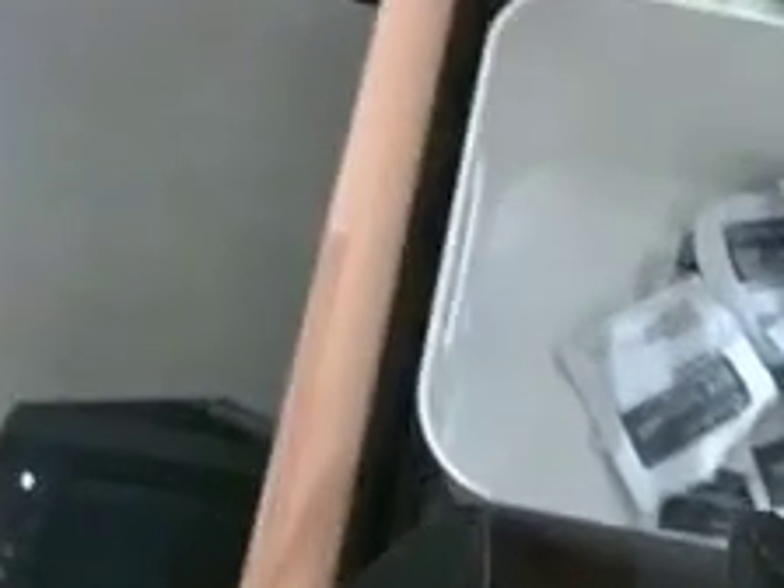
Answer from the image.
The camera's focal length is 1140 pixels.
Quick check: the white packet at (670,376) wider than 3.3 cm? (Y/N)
Y
